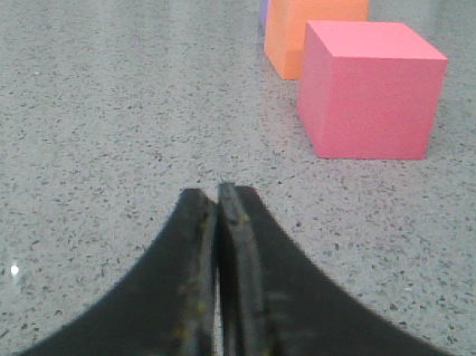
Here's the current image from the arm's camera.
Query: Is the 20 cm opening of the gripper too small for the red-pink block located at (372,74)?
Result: No.
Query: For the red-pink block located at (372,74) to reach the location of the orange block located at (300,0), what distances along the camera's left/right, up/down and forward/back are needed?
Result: 2 cm to the left, 6 cm up, 10 cm forward.
